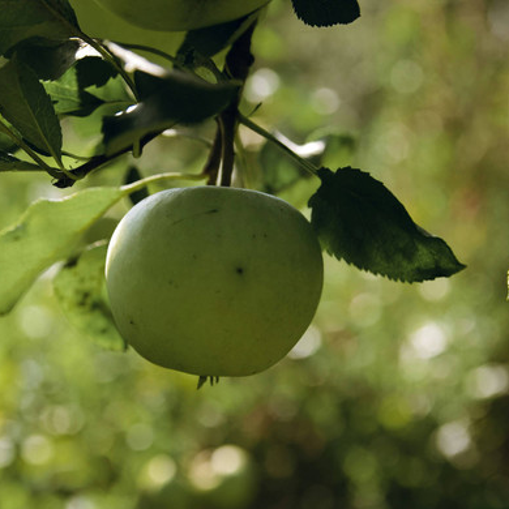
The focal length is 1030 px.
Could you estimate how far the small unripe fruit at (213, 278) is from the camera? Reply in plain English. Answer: From the lens, the small unripe fruit at (213, 278) is about 309 millimeters away.
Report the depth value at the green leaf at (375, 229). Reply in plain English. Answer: From where the picture was taken, the green leaf at (375, 229) is about 317 millimeters away.
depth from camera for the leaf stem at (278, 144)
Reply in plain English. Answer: Measured from the camera, the leaf stem at (278, 144) is 322 millimeters away.
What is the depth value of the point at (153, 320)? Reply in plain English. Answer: The range from the camera to the point at (153, 320) is 314 millimeters.
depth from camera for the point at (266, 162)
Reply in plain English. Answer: The point at (266, 162) is at a depth of 429 millimeters.
